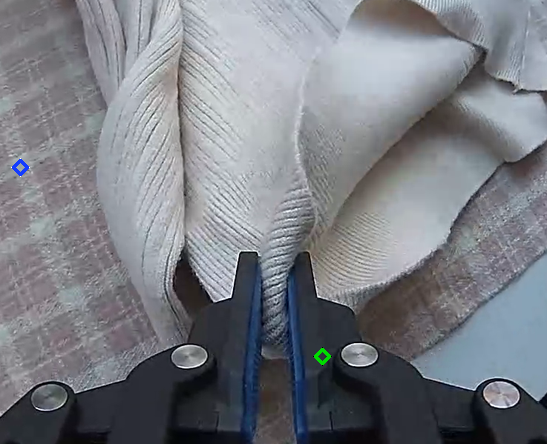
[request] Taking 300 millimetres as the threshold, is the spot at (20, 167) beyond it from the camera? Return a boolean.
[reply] false
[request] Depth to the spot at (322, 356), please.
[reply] The distance between the lens and the spot at (322, 356) is 87 millimetres.
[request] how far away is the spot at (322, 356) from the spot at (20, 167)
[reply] The 3D distance between the spot at (20, 167) and the spot at (322, 356) comes to 208 millimetres.
